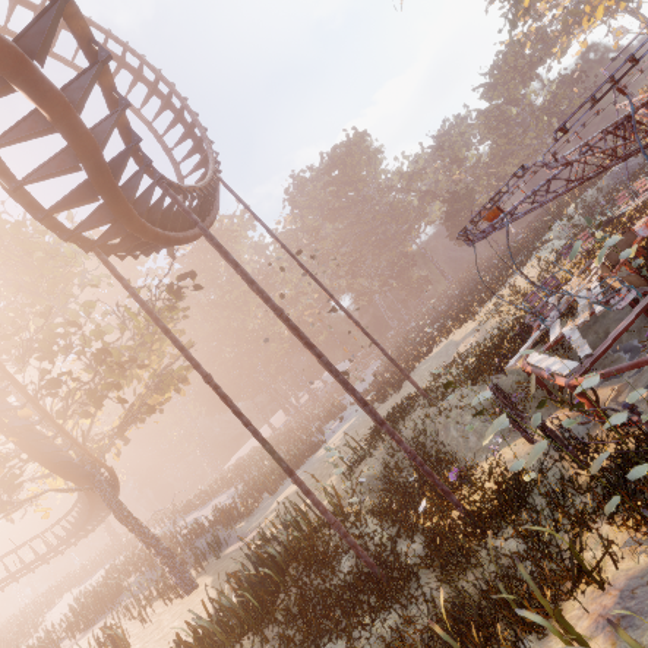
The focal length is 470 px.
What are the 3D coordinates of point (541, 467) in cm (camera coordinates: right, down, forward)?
(405, 264, 887)

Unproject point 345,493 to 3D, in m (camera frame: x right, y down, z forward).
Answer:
(0.69, 5.40, 15.25)

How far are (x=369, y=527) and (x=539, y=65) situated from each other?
6012 centimetres

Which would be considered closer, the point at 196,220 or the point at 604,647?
the point at 604,647

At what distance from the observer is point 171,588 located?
66.1 feet

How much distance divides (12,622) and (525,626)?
50544 mm

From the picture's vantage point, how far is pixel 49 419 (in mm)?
16400

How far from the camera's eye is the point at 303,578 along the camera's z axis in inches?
420

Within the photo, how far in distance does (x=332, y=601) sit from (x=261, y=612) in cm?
183

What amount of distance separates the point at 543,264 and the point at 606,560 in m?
19.3

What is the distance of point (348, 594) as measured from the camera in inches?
374

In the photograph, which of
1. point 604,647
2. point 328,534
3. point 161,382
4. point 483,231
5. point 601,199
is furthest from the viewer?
point 601,199

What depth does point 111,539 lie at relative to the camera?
49938 mm

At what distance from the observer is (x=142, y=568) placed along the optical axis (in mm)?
31843

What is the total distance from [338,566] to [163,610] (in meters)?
13.2

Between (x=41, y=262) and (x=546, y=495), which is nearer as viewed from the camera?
(x=546, y=495)

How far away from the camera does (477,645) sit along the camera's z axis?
6093mm

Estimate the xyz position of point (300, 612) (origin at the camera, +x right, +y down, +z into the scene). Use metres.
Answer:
(-0.47, 5.69, 9.52)

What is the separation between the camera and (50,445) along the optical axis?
17.6 m

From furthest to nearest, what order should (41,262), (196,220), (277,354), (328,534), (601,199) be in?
(277,354) → (601,199) → (41,262) → (328,534) → (196,220)

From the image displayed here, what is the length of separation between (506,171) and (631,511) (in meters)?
69.9

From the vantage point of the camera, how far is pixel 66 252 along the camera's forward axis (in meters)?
21.0
